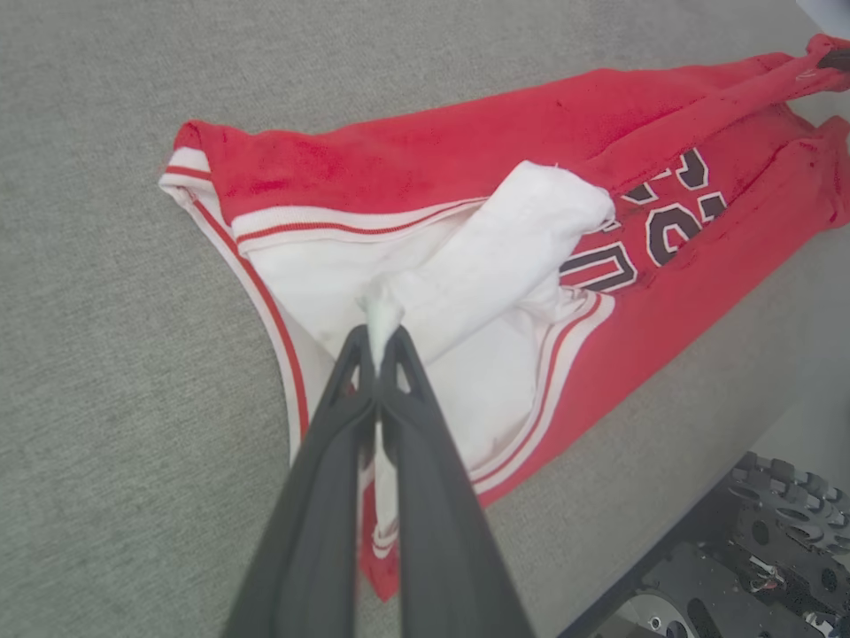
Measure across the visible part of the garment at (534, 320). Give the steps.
Real span ≈ 20.3 cm
Edges: (503, 94), (553, 458)
Span in the image = √((553 - 503)² + (458 - 94)²) = 367 px
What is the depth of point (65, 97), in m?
0.204
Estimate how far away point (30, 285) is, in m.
0.171
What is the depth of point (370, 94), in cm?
24.2
